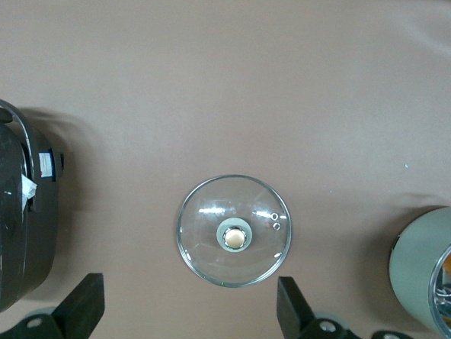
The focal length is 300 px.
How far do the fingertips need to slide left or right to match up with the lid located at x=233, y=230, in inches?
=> Right: 2.2 inches
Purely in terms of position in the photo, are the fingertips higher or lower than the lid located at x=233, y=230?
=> Lower
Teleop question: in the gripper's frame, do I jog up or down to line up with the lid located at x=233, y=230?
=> Down
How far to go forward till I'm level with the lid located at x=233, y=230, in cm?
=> 39.7 centimeters
